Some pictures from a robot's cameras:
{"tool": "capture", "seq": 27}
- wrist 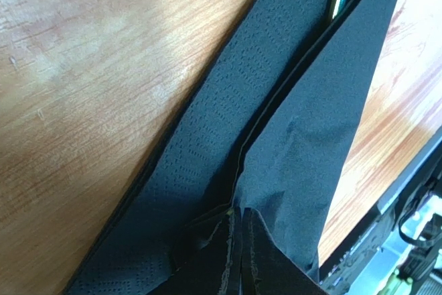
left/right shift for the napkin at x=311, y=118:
right: 24 millimeters
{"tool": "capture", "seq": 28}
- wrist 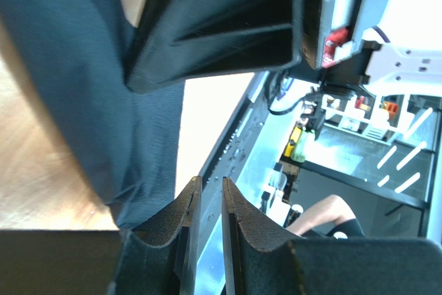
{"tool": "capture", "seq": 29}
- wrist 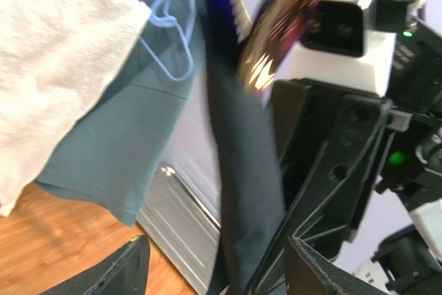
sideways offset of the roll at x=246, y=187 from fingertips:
right: 12 millimeters
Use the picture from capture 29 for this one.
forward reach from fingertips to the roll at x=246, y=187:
17 millimeters
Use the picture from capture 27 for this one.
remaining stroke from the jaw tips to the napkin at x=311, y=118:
28 millimeters
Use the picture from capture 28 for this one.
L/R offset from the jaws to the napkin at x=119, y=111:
left: 46 millimeters
